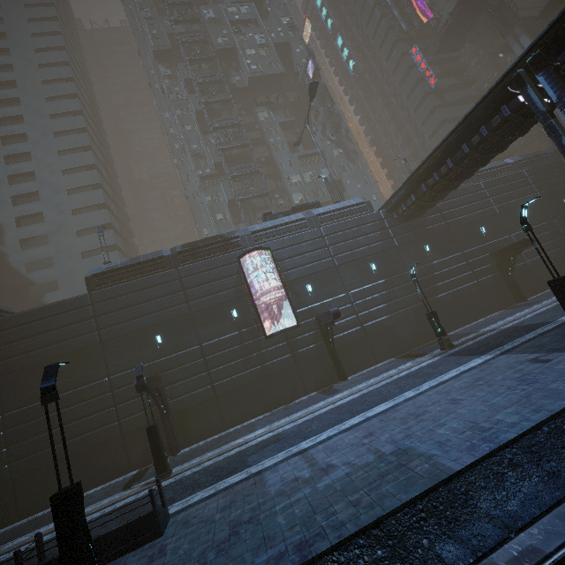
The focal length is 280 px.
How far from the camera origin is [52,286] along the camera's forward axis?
1287 inches

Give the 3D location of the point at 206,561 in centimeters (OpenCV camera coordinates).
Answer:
(-172, 629, 636)

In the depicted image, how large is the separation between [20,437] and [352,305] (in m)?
23.3

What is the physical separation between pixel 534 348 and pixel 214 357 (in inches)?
688

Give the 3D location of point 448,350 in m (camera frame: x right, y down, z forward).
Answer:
(10.31, 4.18, 17.50)

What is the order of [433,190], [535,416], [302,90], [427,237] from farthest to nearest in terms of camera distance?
[302,90] > [427,237] > [433,190] > [535,416]

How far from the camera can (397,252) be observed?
24.8 meters

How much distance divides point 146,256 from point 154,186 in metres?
60.8

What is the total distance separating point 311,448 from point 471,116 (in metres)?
19.4

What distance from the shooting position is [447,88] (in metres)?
49.8

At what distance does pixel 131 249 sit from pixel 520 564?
164ft

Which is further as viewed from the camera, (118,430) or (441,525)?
(118,430)

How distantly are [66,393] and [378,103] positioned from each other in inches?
2699

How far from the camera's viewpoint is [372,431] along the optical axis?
9906mm

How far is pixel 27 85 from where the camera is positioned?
38969mm

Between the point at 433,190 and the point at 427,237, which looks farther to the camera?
the point at 427,237

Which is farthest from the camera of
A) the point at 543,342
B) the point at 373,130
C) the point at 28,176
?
the point at 373,130

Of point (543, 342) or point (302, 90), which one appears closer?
point (543, 342)

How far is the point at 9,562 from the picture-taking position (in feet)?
34.7

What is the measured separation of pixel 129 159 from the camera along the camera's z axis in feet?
243

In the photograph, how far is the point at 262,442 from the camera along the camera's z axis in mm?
13320

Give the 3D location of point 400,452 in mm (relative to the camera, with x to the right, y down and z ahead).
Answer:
(3269, 4714, 7836)

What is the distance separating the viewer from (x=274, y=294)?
21938mm
